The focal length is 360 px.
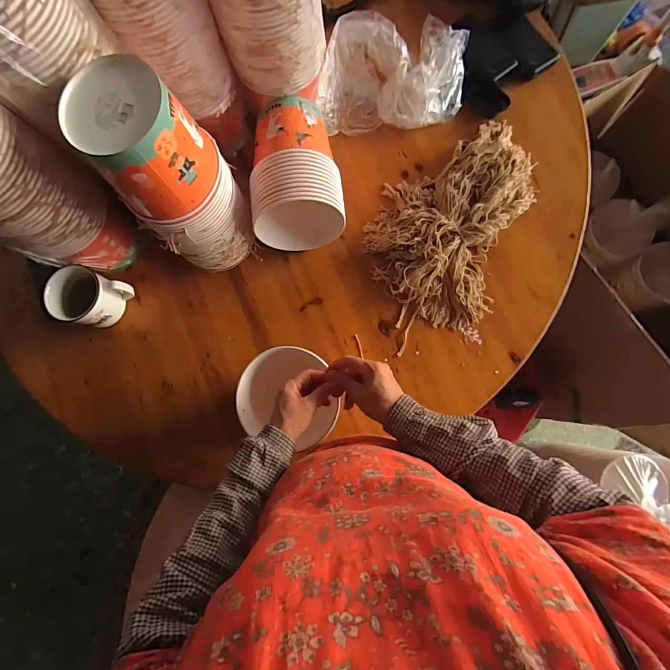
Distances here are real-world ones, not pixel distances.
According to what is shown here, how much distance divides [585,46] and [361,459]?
1.877m

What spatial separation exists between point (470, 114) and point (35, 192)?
0.777 m

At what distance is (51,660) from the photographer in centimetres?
135.6

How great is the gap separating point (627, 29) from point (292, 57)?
5.555 ft

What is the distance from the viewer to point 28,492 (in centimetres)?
149.8

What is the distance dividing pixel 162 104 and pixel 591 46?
175.9cm

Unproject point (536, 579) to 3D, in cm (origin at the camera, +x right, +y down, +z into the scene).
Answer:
(11.9, 14.6, 21.6)

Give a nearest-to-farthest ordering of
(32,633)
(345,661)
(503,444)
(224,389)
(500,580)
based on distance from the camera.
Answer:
(345,661) → (500,580) → (503,444) → (224,389) → (32,633)

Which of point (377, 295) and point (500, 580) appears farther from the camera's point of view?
point (377, 295)

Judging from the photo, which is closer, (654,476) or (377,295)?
(377,295)

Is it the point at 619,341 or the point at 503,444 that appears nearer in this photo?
the point at 503,444

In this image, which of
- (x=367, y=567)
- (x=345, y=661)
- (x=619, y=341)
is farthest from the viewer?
(x=619, y=341)

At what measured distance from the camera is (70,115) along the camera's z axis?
16.46 inches

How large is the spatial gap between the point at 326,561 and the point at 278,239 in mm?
536

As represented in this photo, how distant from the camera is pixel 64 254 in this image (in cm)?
61.4

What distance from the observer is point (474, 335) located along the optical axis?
69.3cm

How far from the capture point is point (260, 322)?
71.5 cm

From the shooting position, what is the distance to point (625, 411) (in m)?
0.903

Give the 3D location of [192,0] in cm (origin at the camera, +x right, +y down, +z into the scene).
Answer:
(-19.1, -44.5, 48.4)

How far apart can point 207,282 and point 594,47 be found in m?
1.727

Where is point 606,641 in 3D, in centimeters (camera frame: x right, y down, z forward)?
(14.2, 16.1, 19.1)

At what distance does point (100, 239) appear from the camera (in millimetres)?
640

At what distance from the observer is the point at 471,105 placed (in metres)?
0.747
